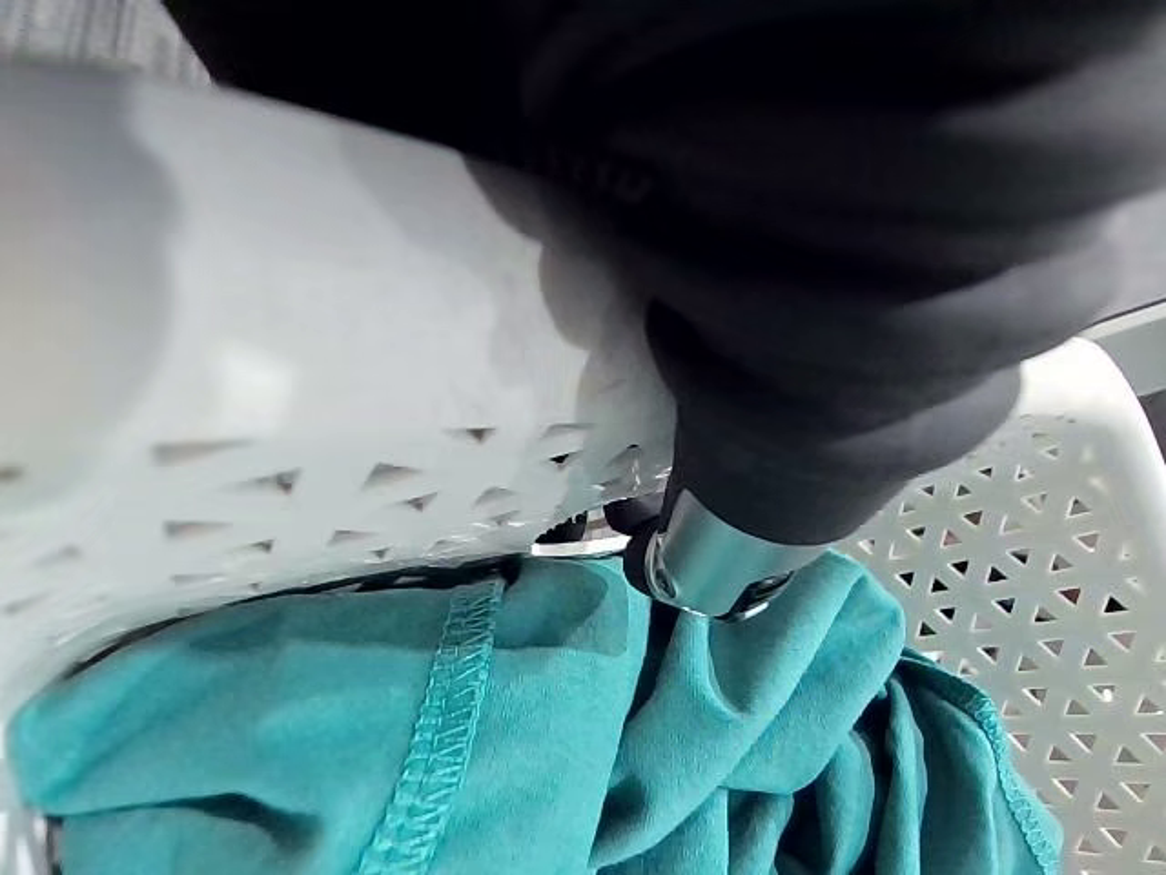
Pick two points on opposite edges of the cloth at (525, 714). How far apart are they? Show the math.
True size ≈ 22.5 cm
Opposite edges: (19, 714), (993, 714)
Size in the image = 993 - 19 = 974 px
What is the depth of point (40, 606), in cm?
7.6
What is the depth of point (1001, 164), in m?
0.046
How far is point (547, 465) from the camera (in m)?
0.087
